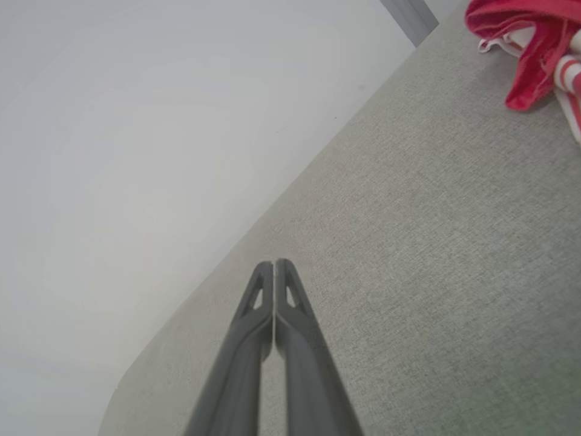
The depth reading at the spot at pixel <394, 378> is 16.9cm.
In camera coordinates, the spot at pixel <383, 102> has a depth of 34.3cm.
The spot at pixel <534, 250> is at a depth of 15.0cm.
